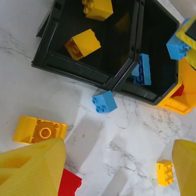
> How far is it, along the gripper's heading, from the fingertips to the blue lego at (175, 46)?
I'd say 18.7 cm.
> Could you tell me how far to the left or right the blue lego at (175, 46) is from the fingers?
My estimate is 8.6 cm right.
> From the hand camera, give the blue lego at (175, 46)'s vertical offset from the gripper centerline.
Target offset 1.9 cm up.
